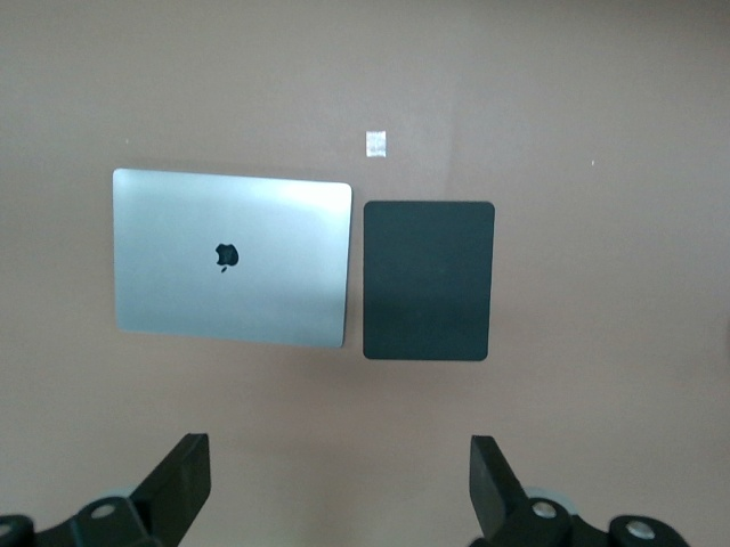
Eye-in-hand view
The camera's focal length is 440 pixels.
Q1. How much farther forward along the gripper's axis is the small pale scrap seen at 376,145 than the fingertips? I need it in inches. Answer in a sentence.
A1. Projected onto the approach axis, the distance from the fingertips to the small pale scrap seen at 376,145 comes to 15.7 inches.

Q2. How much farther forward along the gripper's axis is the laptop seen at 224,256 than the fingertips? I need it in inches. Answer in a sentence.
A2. Projected onto the approach axis, the distance from the fingertips to the laptop seen at 224,256 comes to 16.0 inches.

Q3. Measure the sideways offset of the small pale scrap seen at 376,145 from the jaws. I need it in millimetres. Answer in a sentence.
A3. Laterally, the small pale scrap seen at 376,145 lies away from the gripper tips by 20 millimetres to the right.

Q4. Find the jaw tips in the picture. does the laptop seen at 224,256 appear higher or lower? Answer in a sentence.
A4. The laptop seen at 224,256 is higher in the picture.

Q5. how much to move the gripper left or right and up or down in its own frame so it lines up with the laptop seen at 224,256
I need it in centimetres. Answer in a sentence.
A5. The sideways and vertical offset from the gripper's axis to the laptop seen at 224,256 is 17.5 centimetres to the left and 5.4 centimetres up.

